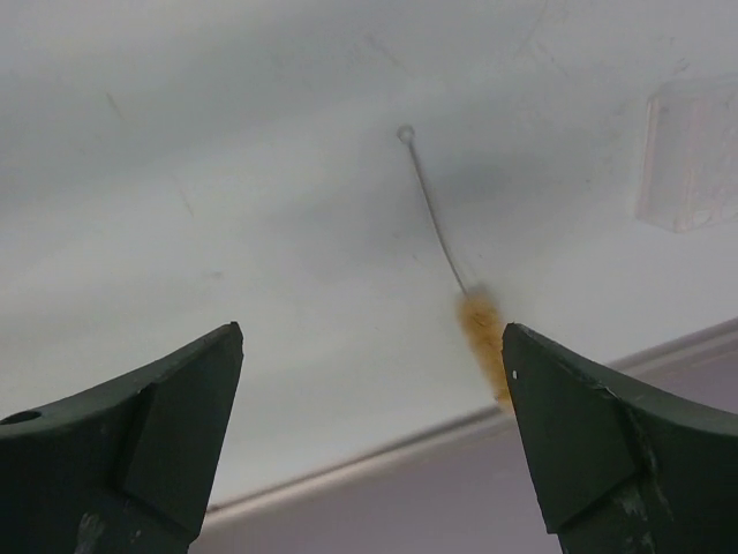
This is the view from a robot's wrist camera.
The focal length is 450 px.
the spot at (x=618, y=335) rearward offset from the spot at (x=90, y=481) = 257 mm
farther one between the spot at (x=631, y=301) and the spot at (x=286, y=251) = the spot at (x=631, y=301)
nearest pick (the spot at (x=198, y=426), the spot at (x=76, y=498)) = the spot at (x=76, y=498)
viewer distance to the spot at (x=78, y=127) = 227 mm
